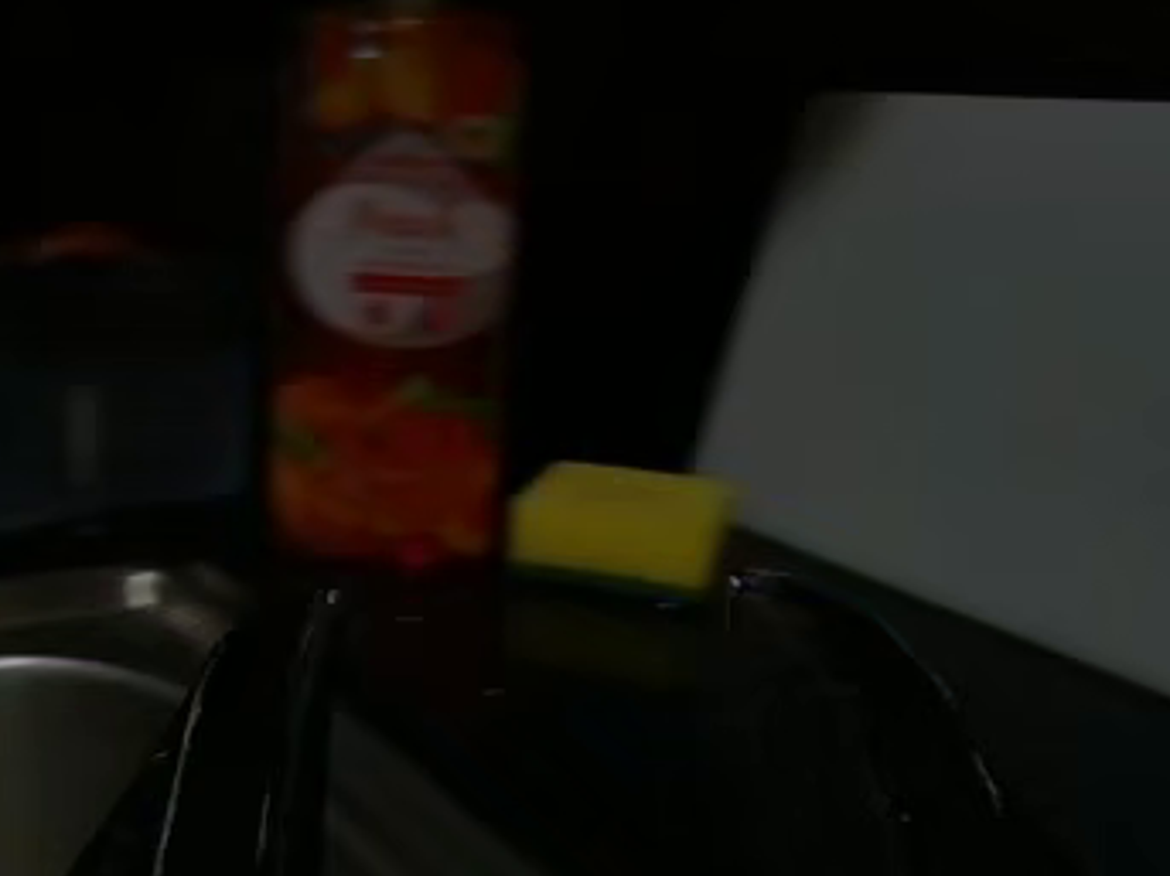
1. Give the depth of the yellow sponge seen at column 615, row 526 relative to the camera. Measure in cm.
50.2
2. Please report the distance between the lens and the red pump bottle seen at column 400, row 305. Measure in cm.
48.8
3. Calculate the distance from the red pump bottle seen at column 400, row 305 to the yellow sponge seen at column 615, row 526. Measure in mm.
112
